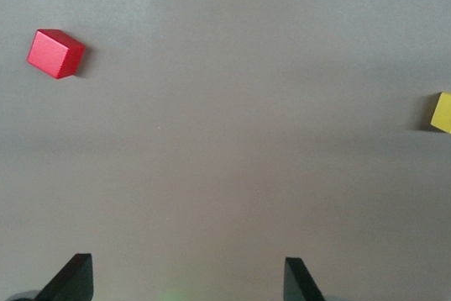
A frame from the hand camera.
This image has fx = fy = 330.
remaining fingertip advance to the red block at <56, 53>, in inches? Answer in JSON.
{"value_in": 11.4}
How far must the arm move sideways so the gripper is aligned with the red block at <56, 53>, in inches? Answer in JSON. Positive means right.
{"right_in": -7.7}
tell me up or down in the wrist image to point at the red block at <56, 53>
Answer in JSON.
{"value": "up"}
